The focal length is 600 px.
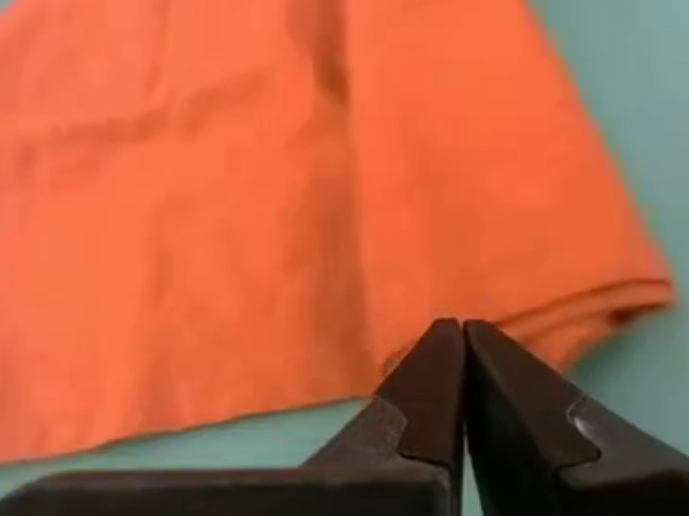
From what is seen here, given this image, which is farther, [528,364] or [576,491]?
[528,364]

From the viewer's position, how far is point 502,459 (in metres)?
0.076

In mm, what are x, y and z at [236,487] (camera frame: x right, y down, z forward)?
(-6, 14, 36)

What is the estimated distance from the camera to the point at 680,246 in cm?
16.2

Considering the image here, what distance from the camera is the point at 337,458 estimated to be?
61mm

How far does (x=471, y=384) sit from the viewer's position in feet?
0.289

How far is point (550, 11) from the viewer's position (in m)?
0.216

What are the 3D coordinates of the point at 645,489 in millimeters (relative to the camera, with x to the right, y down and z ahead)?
(21, 16, 40)

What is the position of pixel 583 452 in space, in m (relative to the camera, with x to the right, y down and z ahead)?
(0.024, 0.020, 0.059)

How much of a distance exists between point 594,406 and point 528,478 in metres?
0.012

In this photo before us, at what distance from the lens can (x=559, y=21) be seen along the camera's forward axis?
0.212 metres

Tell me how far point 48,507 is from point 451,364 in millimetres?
57

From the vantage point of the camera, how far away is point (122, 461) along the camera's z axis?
20.3cm

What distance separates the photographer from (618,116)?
18.6 centimetres

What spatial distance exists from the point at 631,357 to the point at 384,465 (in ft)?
0.404

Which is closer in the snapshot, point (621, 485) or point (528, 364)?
point (621, 485)

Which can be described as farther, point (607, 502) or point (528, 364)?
point (528, 364)

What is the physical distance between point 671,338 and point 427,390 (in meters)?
0.111

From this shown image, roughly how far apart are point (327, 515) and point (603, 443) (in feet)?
0.123

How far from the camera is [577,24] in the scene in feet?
0.684
